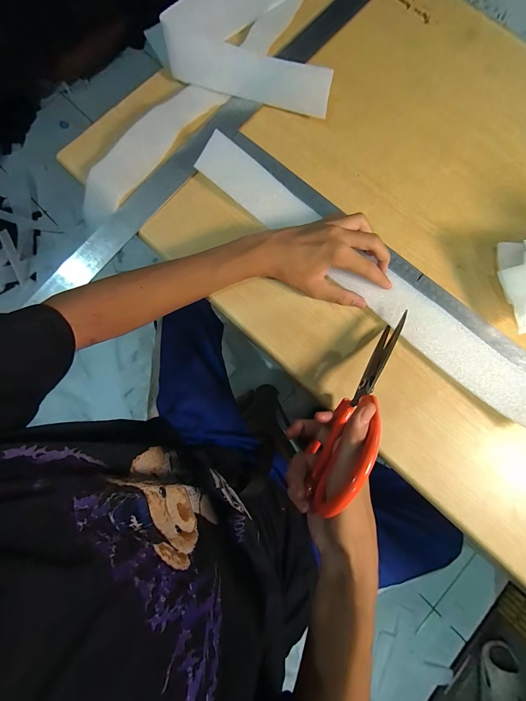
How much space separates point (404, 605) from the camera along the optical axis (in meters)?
1.01

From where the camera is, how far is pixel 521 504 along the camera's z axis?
300mm

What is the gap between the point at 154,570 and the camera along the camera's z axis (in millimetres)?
208

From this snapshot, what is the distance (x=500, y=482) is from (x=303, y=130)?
0.47 m

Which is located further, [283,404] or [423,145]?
[283,404]

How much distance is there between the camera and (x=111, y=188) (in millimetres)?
345

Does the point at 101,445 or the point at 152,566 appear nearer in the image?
the point at 152,566

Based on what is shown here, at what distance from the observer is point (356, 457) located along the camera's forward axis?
0.680ft

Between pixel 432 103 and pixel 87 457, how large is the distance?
58.2cm

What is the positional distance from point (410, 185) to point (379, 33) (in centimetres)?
23.7

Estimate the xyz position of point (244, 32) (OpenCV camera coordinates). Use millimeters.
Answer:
(-23, -441, 372)

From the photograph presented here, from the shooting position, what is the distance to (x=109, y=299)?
30.3cm

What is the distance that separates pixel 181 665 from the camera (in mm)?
176

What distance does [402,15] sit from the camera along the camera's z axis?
370mm

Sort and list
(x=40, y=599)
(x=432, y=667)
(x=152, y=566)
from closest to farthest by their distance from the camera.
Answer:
(x=40, y=599), (x=152, y=566), (x=432, y=667)

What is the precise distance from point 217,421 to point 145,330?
0.58 m

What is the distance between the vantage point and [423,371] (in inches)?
12.47

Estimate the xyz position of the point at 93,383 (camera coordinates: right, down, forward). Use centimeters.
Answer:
(-52.3, 9.6, 95.7)

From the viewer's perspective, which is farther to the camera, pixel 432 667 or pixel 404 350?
pixel 432 667

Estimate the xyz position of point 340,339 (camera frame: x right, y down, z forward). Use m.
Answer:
(0.090, -0.015, 0.325)

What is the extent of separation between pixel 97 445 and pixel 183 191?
299 mm

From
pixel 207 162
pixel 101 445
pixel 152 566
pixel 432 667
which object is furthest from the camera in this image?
pixel 432 667

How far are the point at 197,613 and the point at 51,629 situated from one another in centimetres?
9.7
